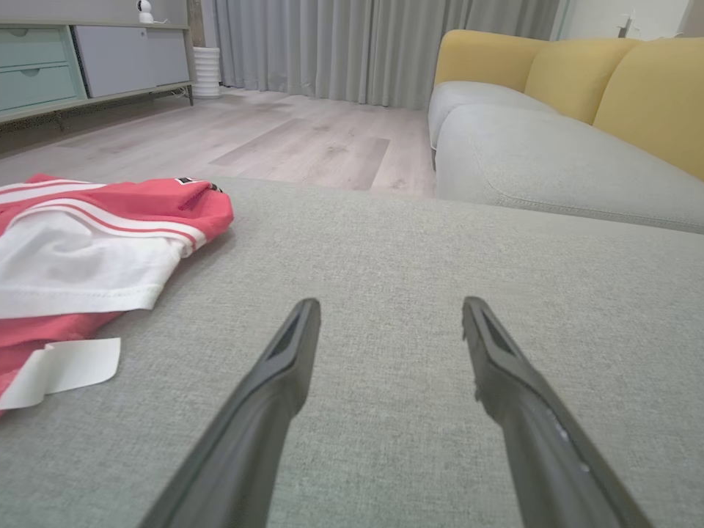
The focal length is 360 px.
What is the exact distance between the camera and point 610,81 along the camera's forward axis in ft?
4.307

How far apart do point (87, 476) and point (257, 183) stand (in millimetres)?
348

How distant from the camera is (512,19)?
2.969 meters

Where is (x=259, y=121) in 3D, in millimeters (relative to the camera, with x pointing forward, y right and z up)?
(2474, -603, 941)

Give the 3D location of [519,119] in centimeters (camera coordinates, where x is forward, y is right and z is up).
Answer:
(107.0, 51.6, 44.8)

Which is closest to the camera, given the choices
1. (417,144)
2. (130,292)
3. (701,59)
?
(130,292)

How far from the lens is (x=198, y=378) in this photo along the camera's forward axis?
0.188 metres

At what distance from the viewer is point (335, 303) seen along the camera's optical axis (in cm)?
23.6

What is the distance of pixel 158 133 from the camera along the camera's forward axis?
2026 millimetres

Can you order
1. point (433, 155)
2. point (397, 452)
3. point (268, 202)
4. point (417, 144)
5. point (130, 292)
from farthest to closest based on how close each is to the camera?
1. point (417, 144)
2. point (433, 155)
3. point (268, 202)
4. point (130, 292)
5. point (397, 452)

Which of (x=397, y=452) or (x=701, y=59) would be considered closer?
(x=397, y=452)

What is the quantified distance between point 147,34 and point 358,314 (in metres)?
2.643

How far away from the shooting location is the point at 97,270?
0.219 metres

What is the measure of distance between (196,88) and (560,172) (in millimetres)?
2998

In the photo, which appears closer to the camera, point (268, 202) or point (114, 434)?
point (114, 434)

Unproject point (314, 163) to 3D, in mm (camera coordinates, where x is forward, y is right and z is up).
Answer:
(1753, -170, 478)

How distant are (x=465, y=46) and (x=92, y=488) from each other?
2.894 meters

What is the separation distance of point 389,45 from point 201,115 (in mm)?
1830

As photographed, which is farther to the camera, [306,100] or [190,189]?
[306,100]

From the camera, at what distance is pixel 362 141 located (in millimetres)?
2179

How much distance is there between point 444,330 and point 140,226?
21.6cm

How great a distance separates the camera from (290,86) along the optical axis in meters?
3.595

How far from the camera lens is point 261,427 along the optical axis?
0.070 meters
